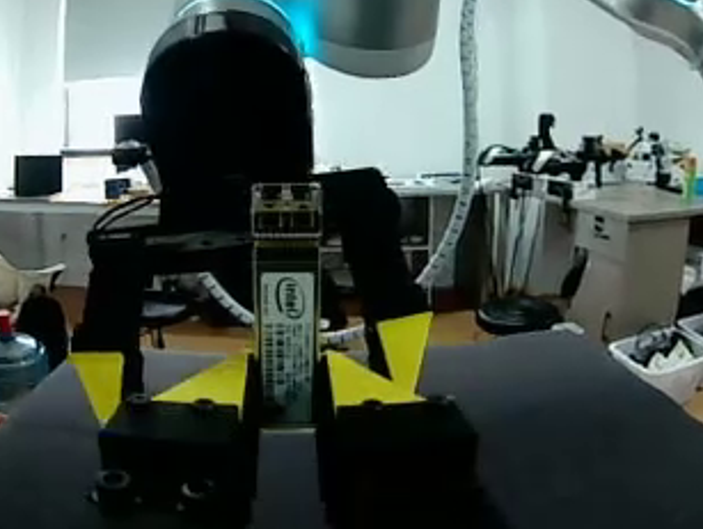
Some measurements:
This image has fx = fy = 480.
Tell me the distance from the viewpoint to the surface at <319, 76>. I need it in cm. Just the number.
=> 268.1
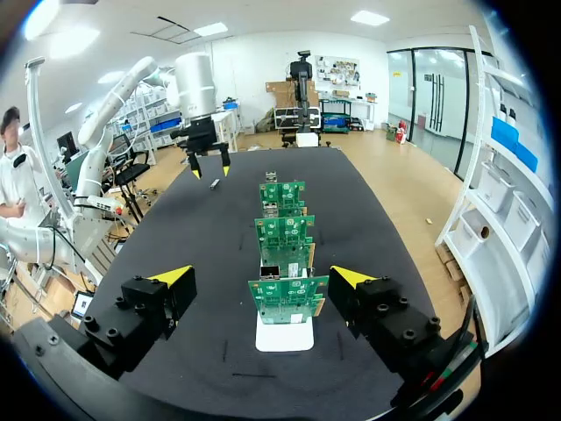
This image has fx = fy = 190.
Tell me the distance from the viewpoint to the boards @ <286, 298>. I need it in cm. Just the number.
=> 15.4
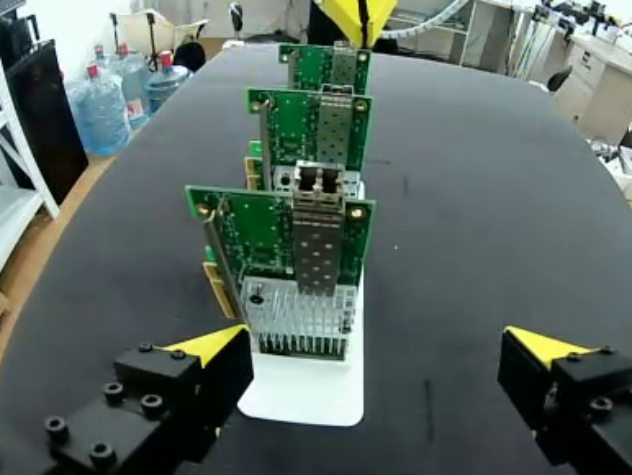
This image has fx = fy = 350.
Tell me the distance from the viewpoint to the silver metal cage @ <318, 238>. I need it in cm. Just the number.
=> 10.5
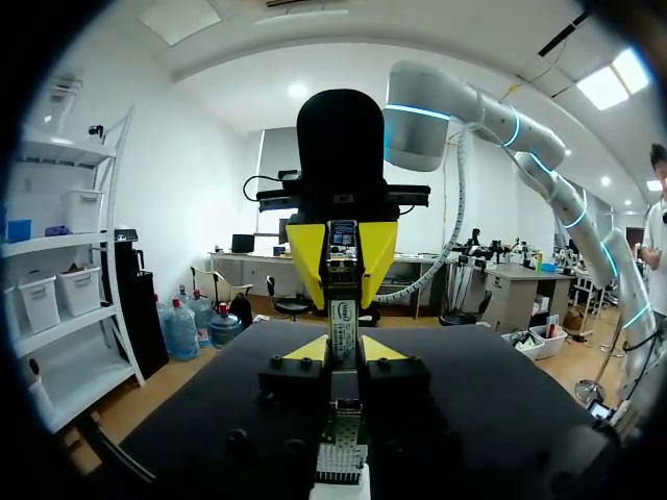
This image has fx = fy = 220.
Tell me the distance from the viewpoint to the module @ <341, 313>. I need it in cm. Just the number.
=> 9.8
